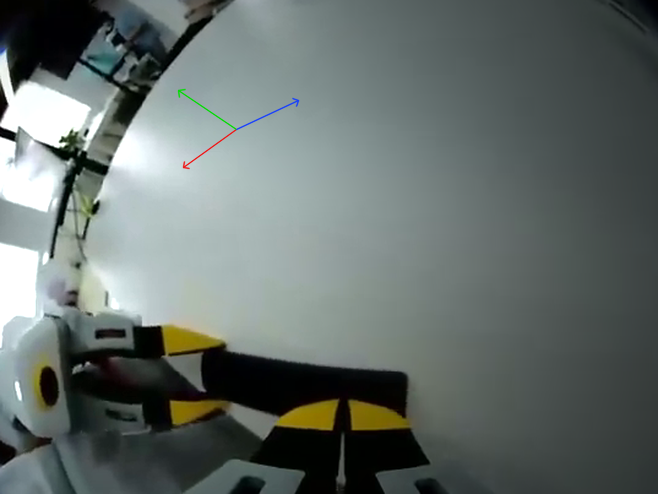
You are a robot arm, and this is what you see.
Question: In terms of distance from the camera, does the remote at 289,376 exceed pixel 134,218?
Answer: No

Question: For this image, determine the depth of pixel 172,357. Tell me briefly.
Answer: I'd estimate 0.200 m.

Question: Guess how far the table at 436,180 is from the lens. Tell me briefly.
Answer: It's 0.145 m away.

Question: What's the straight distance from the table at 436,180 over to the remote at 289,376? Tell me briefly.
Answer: Roughly 0.148 m in a straight line.

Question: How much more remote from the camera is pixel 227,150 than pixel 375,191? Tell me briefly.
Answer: Approximately 0.074 m.

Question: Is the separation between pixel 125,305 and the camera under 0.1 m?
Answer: No

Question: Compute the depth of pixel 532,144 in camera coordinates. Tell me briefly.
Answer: It's 0.124 m away.

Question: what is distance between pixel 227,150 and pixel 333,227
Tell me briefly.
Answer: It comes to 0.152 m.

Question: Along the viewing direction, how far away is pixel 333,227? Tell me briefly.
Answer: I'd say 0.164 m.

